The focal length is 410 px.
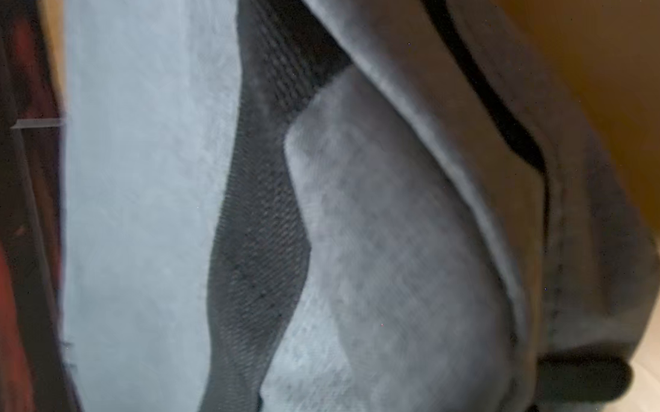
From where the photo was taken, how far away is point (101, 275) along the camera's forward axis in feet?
0.93

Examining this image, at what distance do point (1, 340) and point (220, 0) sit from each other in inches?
27.76

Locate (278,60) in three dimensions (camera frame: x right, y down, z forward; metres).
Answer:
(-0.009, -0.026, 0.077)

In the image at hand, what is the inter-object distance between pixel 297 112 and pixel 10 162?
2.319ft

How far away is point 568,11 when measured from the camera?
109mm

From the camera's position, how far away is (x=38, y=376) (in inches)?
25.74

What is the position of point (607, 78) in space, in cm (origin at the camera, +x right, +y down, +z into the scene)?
(8.0, -3.4, 10.5)

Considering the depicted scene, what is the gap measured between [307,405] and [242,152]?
0.07m

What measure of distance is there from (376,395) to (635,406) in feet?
0.32

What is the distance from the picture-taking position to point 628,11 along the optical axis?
0.10m

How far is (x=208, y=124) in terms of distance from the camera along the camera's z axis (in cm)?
12.4

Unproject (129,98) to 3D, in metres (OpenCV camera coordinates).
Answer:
(-0.082, -0.042, 0.182)

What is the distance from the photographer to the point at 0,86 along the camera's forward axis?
2.060 feet

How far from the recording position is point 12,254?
0.64 metres

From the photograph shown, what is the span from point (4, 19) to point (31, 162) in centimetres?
18.8

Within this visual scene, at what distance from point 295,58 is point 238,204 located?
0.177 ft

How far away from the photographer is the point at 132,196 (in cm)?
21.1

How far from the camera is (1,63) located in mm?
628
